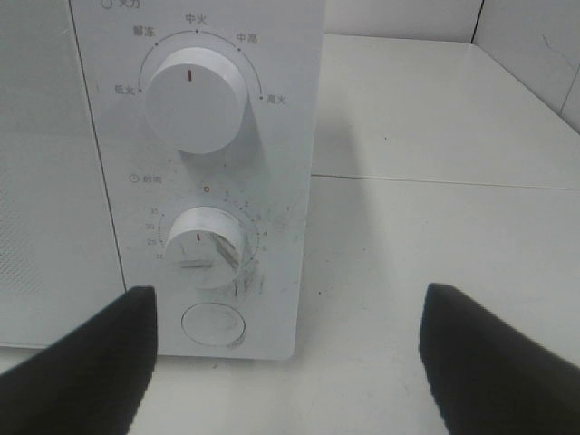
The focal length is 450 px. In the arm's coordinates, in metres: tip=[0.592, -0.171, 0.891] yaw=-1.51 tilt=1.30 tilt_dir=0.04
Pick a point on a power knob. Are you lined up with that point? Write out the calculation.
Power knob: at (195, 101)
Spot straight below the gripper: below the image
Gap right in the image ≈ -0.036 m
Gap up in the image ≈ 0.078 m
Image right, in the arm's axes = (cos(yaw), sin(yaw)) = (cos(-1.51), sin(-1.51)) = (0.061, -0.998)
Image up, in the arm's axes = (-sin(yaw), cos(yaw)) = (0.998, 0.061)
Move = gap right × image right + gap up × image up = -0.036 × (0.061, -0.998) + 0.078 × (0.998, 0.061) = (0.076, 0.041) m
Target = tip + move = (0.592, -0.171) + (0.076, 0.041) = (0.668, -0.130) m
Distance to move = √(0.076² + 0.041²) = 0.086 m
Lined up (within 0.02 m)? 0.086 ≥ 0.02, so no
